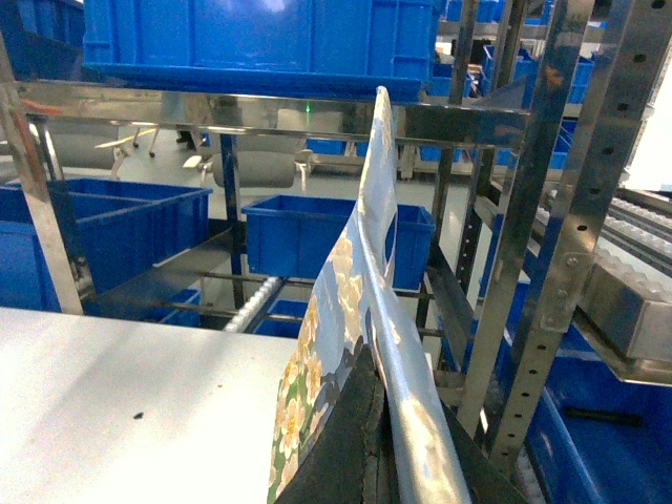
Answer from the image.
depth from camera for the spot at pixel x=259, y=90 503 millimeters.
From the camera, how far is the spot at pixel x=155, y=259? 1065 millimeters.
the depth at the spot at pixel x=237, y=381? 558 millimeters.
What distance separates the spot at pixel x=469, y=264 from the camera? 1215 millimeters.
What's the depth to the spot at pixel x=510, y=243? 537 millimeters.
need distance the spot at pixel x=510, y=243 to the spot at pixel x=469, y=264 694 millimeters.
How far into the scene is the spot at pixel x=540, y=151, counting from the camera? 481 millimeters.
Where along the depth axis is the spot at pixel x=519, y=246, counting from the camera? 538 millimeters.
